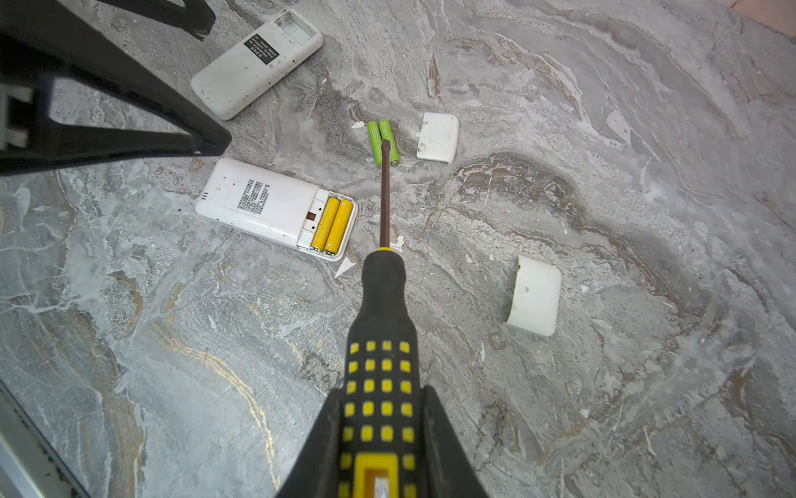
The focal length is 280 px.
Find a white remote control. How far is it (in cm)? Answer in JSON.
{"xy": [239, 76], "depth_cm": 26.7}
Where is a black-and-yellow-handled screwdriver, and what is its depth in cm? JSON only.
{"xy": [382, 447], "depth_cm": 6.7}
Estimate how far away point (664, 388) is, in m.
0.207
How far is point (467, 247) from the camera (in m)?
0.237
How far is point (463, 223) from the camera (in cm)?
24.3
